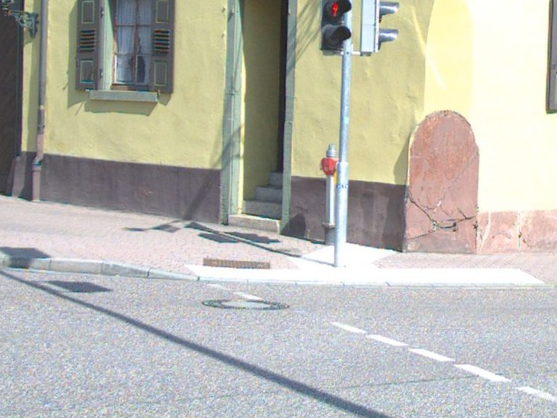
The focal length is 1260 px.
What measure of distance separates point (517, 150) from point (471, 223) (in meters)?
1.09

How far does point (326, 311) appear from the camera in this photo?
10874 mm

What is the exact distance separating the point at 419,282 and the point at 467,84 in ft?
10.6

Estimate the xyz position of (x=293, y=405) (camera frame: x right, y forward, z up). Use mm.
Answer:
(91, 7113, -1039)

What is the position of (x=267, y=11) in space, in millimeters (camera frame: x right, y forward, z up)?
(-159, 18152, 2705)

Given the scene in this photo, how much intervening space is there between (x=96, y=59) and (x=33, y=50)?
2.19 metres

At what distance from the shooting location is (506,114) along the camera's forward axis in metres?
15.6

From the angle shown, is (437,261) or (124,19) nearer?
(437,261)

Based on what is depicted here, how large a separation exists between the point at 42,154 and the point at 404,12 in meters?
9.64

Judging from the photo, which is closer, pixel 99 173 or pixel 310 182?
pixel 310 182

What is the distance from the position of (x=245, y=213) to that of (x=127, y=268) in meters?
4.30

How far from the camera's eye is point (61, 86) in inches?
863

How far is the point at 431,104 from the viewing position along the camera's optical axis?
15423 millimetres

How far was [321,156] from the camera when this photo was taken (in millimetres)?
16620

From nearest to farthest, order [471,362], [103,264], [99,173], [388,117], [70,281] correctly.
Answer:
[471,362] → [70,281] → [103,264] → [388,117] → [99,173]

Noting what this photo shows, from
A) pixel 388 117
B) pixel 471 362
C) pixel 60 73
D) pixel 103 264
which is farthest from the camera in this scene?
pixel 60 73

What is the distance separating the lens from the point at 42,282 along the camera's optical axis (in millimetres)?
12487

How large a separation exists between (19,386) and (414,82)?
9.16m

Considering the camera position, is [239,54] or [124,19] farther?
[124,19]

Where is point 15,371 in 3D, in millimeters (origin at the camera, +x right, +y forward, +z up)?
(-1535, 7764, -907)

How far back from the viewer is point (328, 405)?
7119 millimetres

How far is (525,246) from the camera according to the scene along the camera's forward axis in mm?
15829

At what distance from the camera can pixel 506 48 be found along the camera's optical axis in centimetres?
1551
